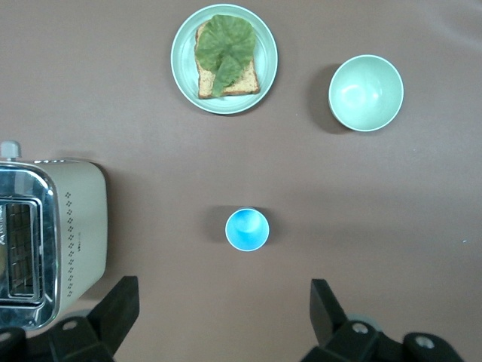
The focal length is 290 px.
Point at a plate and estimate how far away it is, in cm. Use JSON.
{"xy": [183, 63], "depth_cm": 55.6}
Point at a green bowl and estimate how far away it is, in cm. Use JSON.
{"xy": [365, 93], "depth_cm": 56.5}
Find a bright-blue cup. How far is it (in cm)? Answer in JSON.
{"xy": [246, 226], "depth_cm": 58.4}
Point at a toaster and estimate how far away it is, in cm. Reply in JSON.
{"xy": [53, 199], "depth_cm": 41.4}
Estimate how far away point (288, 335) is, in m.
0.626
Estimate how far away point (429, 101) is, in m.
0.579
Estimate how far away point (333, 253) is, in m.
0.609
